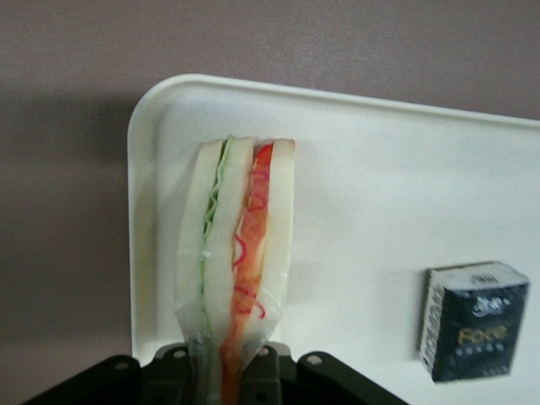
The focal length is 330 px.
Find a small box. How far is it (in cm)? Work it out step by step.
Pixel: (475, 321)
Edges: (464, 379), (481, 263)
Apparent span = √((481 − 464)² + (379 − 263)²) = 117 px
Physical span ≈ 7.2 cm
Depth = focal length × physical span ÷ apparent span = 330 × 7.2 ÷ 117 = 20.3 cm
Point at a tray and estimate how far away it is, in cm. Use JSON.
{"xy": [353, 211], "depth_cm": 19.9}
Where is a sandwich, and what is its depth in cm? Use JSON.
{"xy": [236, 253], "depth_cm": 12.3}
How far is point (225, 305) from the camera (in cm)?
11.4
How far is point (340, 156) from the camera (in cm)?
18.8
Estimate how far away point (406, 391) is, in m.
0.251
